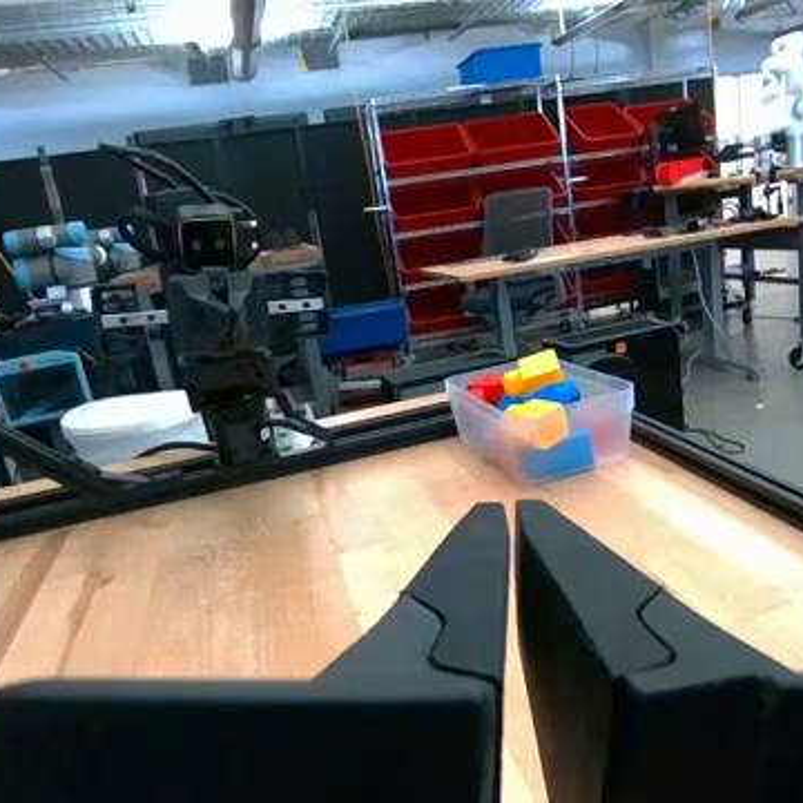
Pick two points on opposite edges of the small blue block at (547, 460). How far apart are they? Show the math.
Actual size ≈ 6.6 cm
Edge pixels: (522, 469), (592, 446)
Apparent size = sqrt((592 - 522)^2 + (469 - 446)^2) = 74 px
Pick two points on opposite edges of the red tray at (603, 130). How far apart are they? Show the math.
Actual size ≈ 44.2 cm
Edge pixels: (567, 127), (641, 127)
Apparent size = 641 - 567 = 74 px
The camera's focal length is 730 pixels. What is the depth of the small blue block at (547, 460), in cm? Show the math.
Distance from the camera = focal length * actual size / apparent size = 730 * 6.6 / 74 = 65.1 cm
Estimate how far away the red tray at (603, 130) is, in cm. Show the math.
Distance from the camera = focal length * actual size / apparent size = 730 * 44.2 / 74 = 436.0 cm
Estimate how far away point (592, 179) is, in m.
4.300
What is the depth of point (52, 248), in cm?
266.3
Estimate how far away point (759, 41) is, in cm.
495.7
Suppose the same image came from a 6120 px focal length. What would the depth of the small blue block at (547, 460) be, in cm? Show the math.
Distance from the camera = focal length * actual size / apparent size = 6120 * 6.6 / 74 = 545.8 cm
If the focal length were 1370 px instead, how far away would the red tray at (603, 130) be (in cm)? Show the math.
Distance from the camera = focal length * actual size / apparent size = 1370 * 44.2 / 74 = 818.3 cm
